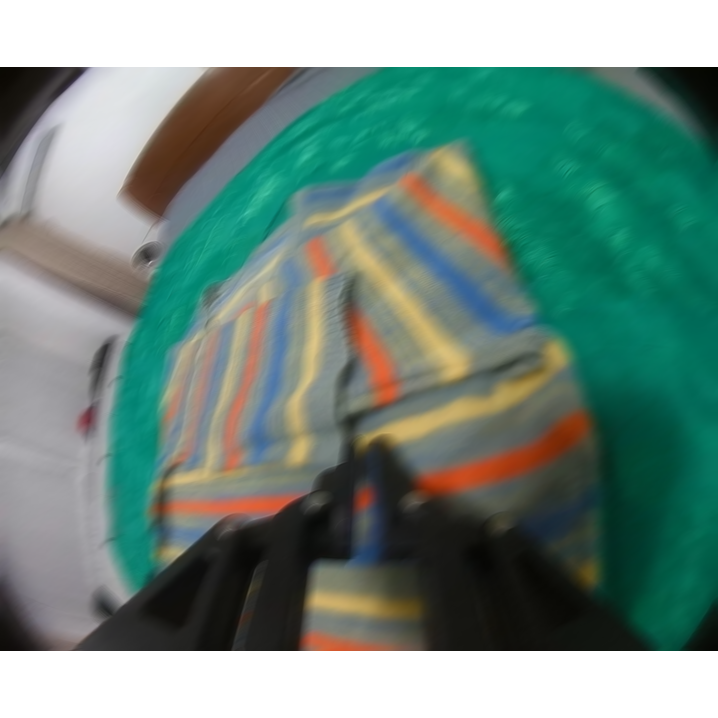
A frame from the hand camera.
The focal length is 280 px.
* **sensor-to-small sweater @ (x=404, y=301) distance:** 121 millimetres
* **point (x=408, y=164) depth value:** 149 millimetres
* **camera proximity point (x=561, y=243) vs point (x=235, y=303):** point (x=561, y=243)
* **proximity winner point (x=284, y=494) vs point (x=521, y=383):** point (x=521, y=383)
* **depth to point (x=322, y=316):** 141 millimetres
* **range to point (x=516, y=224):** 107 millimetres
